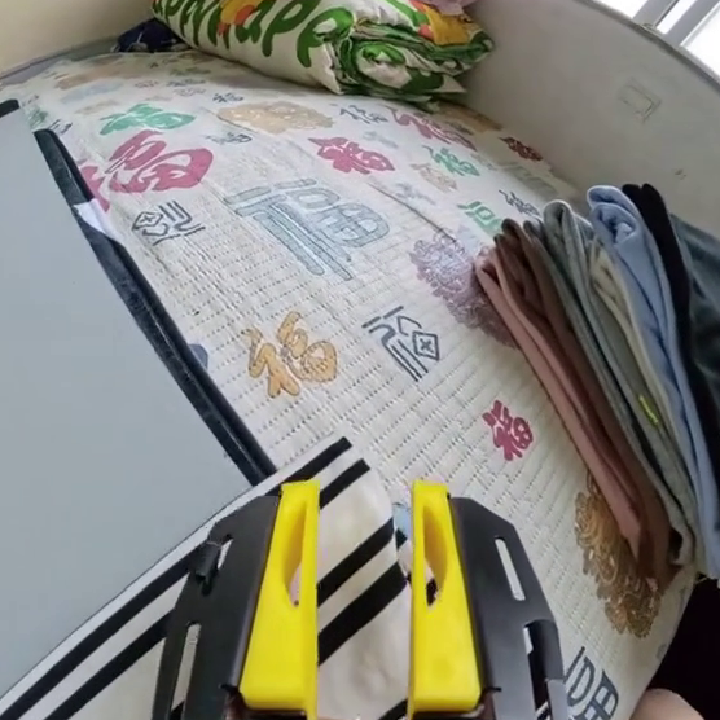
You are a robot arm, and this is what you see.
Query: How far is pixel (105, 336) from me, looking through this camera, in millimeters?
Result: 242 millimeters
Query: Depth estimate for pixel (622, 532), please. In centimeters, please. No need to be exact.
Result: 28 centimeters
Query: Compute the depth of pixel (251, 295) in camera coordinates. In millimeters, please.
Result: 316 millimeters
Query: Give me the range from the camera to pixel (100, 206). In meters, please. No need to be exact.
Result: 0.34 meters
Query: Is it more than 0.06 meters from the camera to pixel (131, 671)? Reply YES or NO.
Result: YES
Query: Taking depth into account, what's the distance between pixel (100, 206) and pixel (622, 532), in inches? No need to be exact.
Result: 26 inches
